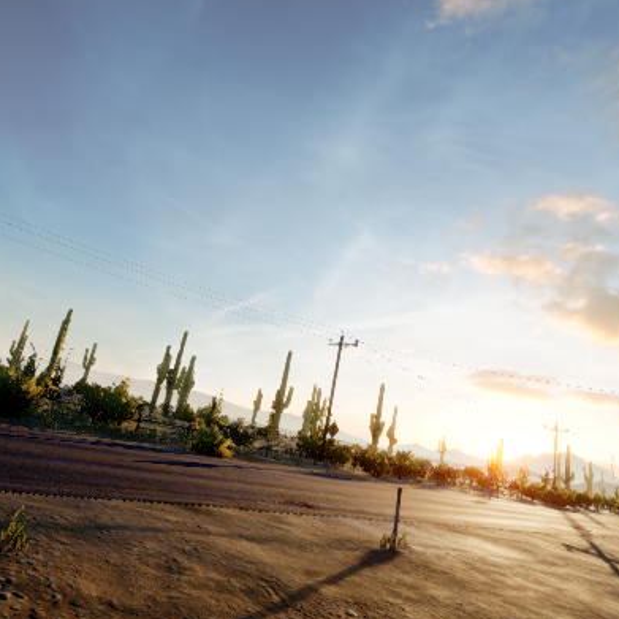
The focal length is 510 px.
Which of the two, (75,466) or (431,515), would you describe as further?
(431,515)

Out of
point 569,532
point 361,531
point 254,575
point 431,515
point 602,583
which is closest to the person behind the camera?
point 254,575

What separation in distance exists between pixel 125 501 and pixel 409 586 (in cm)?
469

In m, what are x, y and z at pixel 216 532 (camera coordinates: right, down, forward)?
(-1.50, 3.41, 8.09)

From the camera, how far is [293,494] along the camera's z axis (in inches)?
562

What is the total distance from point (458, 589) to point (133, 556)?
17.5ft

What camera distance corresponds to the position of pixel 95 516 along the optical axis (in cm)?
711

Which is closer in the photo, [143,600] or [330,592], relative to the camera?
[143,600]

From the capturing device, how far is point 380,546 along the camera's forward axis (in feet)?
33.6

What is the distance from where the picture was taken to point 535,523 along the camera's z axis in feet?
80.8

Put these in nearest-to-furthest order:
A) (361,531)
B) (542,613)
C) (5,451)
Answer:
(542,613) < (5,451) < (361,531)

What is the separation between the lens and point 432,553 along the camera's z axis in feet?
36.3

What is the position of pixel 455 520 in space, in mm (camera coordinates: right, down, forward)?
(4570, 6733, 17746)

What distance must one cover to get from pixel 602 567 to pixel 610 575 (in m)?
1.08

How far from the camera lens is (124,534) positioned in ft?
21.8

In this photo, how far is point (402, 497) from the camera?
21.7m

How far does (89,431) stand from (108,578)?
15.7 metres

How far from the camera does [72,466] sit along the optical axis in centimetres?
1035

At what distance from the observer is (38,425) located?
695 inches

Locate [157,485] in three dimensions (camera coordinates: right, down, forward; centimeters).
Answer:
(-321, 359, 1058)

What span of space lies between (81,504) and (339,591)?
155 inches

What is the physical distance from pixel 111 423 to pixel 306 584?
16.4m

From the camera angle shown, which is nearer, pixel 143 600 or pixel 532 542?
pixel 143 600
